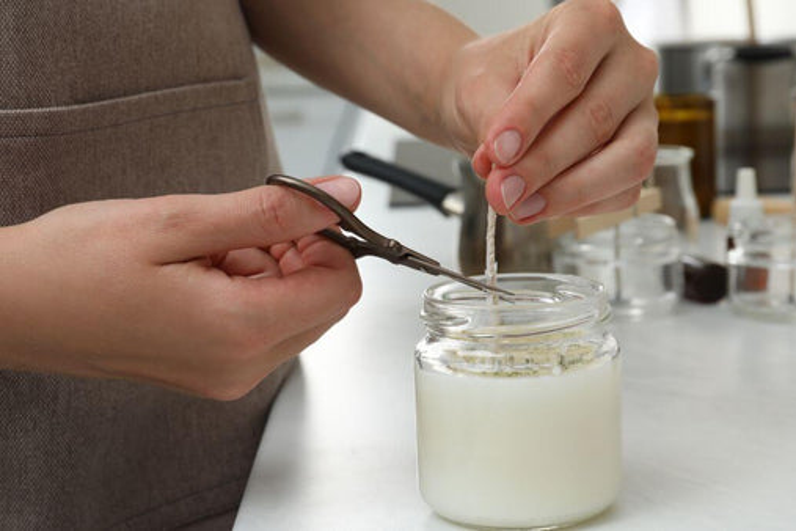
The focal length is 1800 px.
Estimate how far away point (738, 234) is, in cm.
109.3
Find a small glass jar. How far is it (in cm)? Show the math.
Pixel: (628, 264)
Edges: (556, 245), (682, 277)
Apparent span = sqrt((682 - 556)^2 + (277 - 245)^2) = 130 px
Actual span ≈ 7.9 cm
Distance from the camera = focal length * actual span / apparent span = 1800 * 7.9 / 130 = 109.4 cm
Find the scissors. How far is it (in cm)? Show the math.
Pixel: (376, 241)
Edges: (266, 181), (507, 297)
Apparent span = sqrt((507 - 266)^2 + (297 - 181)^2) = 267 px
Actual span ≈ 11.5 cm
Distance from the camera = focal length * actual span / apparent span = 1800 * 11.5 / 267 = 77.5 cm
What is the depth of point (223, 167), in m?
0.95
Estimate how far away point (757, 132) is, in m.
1.43
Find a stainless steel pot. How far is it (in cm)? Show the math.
Pixel: (471, 214)
Edges: (352, 151), (551, 267)
Apparent span = sqrt((551 - 352)^2 + (267 - 151)^2) = 230 px
Actual span ≈ 14.4 cm
Distance from the camera = focal length * actual span / apparent span = 1800 * 14.4 / 230 = 112.7 cm
